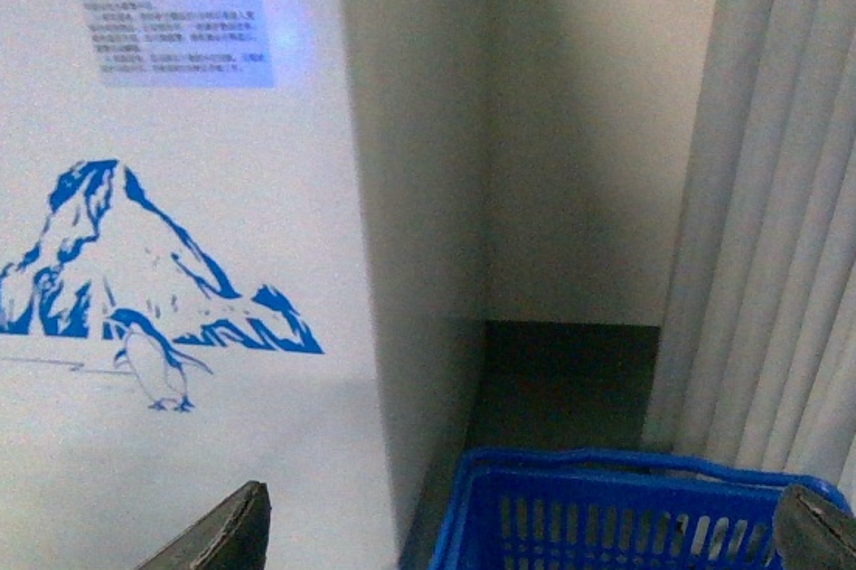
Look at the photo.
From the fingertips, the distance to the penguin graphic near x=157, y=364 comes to three hundred seventy-eight millimetres.
